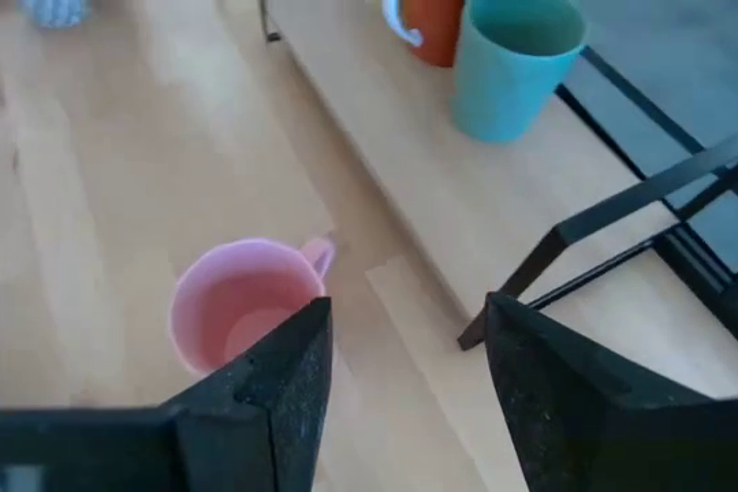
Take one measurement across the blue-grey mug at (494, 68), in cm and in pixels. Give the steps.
True span ≈ 8.1 cm
Opposite edges: (455, 65), (566, 74)
Span in the image = sqrt((566 - 455)^2 + (74 - 65)^2) = 111 px
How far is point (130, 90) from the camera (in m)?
0.461
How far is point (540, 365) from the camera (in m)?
0.078
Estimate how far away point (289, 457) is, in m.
0.069
